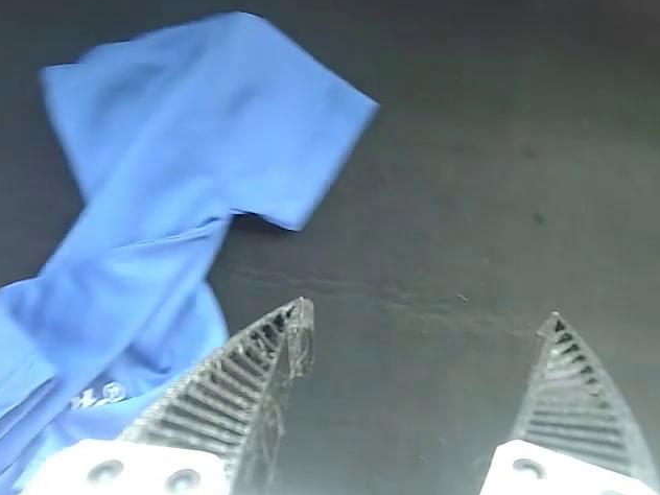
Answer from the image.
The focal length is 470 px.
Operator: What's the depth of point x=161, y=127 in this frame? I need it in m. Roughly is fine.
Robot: approximately 0.31 metres
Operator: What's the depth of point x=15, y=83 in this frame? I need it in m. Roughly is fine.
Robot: approximately 0.32 metres
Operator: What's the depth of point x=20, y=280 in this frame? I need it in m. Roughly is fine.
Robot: approximately 0.31 metres
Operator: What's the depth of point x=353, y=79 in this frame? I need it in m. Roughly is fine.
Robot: approximately 0.32 metres
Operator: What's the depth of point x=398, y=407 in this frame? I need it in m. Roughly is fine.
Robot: approximately 0.30 metres
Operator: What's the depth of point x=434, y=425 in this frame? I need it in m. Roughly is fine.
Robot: approximately 0.30 metres
